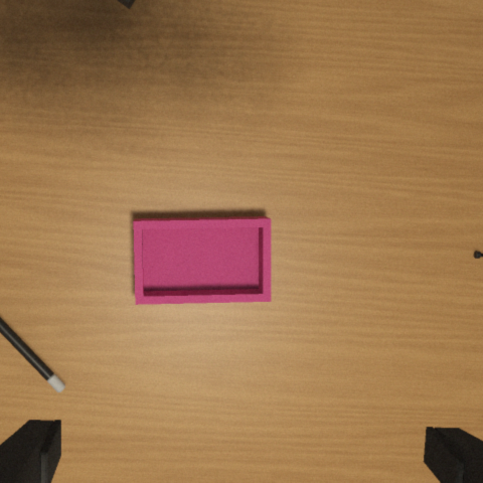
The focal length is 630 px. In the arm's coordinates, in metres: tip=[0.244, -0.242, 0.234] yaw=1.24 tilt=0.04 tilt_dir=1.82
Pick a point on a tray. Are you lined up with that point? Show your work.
Tray: at (202, 260)
Going straight down, the gripper lands at: (181, 252)
Gap right in the picture ≈ 0.016 m
Gap up in the picture ≈ -0.005 m
Picture right, in the arm's axes = (cos(yaw), sin(yaw)) = (cos(1.24), sin(1.24)) = (0.325, 0.946)
Picture up, in the arm's axes = (-sin(yaw), cos(yaw)) = (-0.946, 0.325)
Move = gap right × picture right + gap up × picture up = 0.016 × (0.325, 0.946) + (-0.005) × (-0.946, 0.325) = (0.010, 0.014) m
New position = tip + move = (0.244, -0.242) + (0.010, 0.014) = (0.254, -0.228) m
Distance to move = √(0.010² + 0.014²) = 0.017 m
Lined up (within 0.02 m)? 0.017 < 0.02, so yes
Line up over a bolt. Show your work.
Bolt: at (480, 255)
Going straight down, the gripper lands at: (181, 252)
Gap right in the picture ≈ 0.220 m
Gap up in the picture ≈ 0.003 m
Picture right, in the arm's axes = (cos(yaw), sin(yaw)) = (cos(1.24), sin(1.24)) = (0.325, 0.946)
Picture up, in the arm's axes = (-sin(yaw), cos(yaw)) = (-0.946, 0.325)
Move = gap right × picture right + gap up × picture up = 0.220 × (0.325, 0.946) + 0.003 × (-0.946, 0.325) = (0.069, 0.209) m
New position = tip + move = (0.244, -0.242) + (0.069, 0.209) = (0.313, -0.033) m
Distance to move = √(0.069² + 0.209²) = 0.220 m
Already lined up (within 0.02 m)? 0.220 ≥ 0.02, so no
